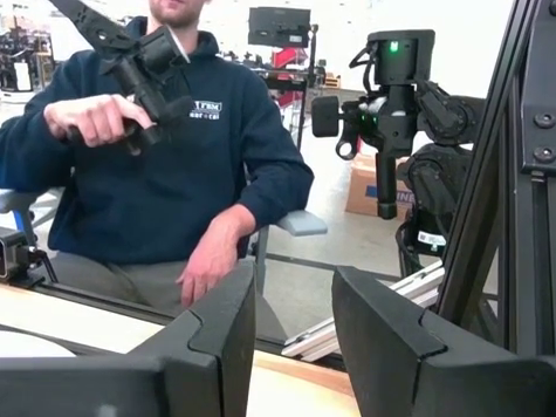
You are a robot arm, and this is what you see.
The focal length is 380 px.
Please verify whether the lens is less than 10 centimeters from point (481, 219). no
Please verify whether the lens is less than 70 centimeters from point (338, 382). yes
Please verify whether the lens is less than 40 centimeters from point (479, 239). yes
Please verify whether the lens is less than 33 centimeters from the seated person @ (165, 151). no
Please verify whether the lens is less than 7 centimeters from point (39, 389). yes
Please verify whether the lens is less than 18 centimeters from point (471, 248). no
